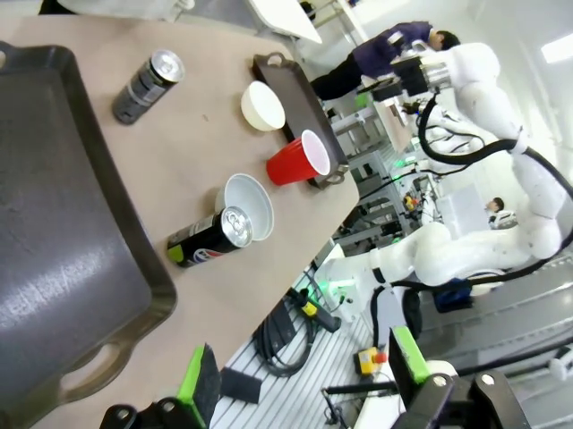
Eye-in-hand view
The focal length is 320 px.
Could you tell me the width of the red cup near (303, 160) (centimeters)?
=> Approx. 7.9cm
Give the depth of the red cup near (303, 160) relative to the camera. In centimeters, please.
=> Approx. 59.8cm
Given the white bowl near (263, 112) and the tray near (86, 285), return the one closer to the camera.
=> The tray
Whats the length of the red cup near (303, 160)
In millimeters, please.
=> Approx. 130mm
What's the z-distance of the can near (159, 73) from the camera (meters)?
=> Approx. 0.339m
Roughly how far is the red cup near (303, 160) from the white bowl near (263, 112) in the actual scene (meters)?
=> Approx. 0.144m
